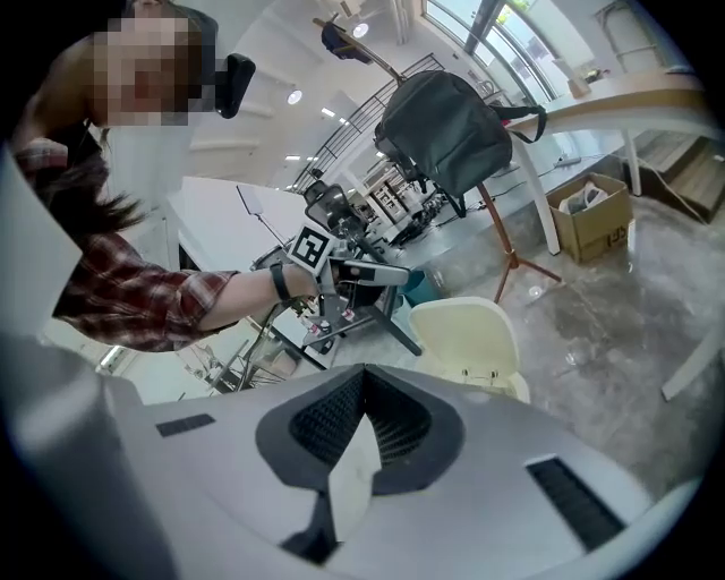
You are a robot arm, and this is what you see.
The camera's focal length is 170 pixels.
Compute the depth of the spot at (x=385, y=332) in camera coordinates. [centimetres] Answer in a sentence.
Measured from the camera, the spot at (x=385, y=332) is 142.1 centimetres away.

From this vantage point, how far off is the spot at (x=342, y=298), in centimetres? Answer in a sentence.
From where the picture was taken, the spot at (x=342, y=298) is about 28.7 centimetres away.

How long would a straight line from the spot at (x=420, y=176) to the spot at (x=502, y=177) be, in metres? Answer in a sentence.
A straight line from the spot at (x=420, y=176) to the spot at (x=502, y=177) would be 0.931 metres long.

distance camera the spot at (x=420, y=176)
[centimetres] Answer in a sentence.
The distance from the camera to the spot at (x=420, y=176) is 184.2 centimetres.

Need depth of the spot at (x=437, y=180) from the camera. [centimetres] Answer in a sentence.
The distance between the lens and the spot at (x=437, y=180) is 56.7 centimetres.

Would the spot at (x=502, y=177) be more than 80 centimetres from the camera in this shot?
Yes

